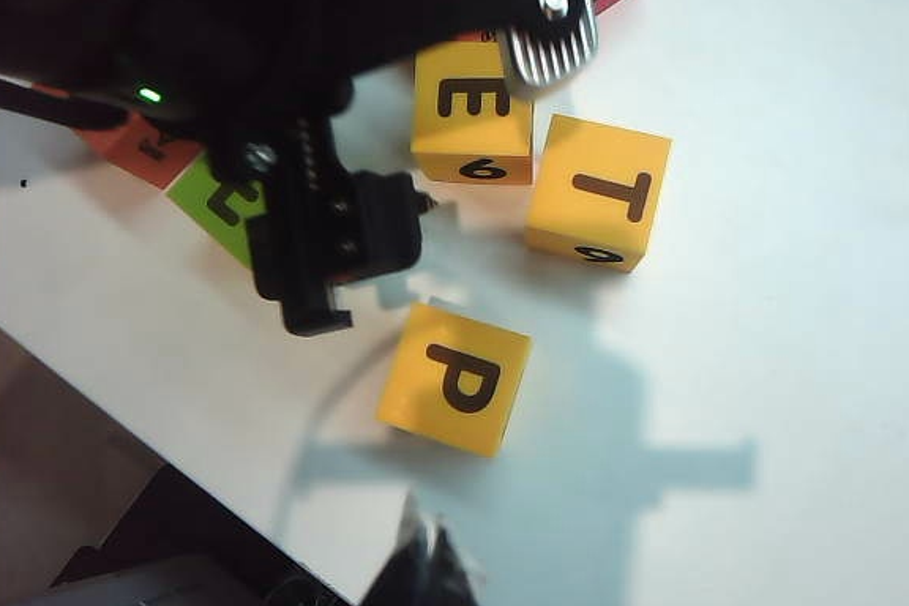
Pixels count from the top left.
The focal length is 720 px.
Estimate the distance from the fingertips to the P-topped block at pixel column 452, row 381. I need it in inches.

7.5 in

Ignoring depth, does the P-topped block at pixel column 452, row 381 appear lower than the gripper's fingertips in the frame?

no

